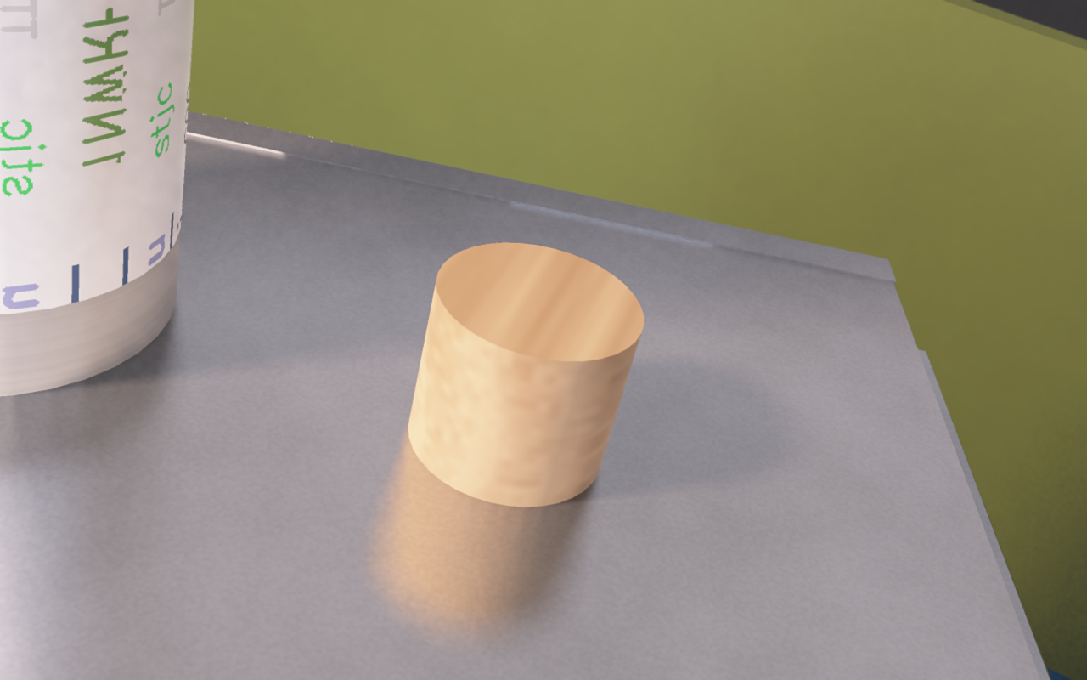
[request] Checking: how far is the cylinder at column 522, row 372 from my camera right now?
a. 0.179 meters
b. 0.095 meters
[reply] a
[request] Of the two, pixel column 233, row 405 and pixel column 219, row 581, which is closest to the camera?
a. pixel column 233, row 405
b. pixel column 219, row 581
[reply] b
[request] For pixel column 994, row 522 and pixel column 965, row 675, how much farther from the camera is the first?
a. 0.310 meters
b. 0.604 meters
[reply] b
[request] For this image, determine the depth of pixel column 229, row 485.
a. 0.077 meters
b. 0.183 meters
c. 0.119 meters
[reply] b
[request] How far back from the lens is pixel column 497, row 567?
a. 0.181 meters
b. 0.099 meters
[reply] a
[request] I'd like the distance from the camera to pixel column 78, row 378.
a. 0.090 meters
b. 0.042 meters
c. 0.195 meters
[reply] c
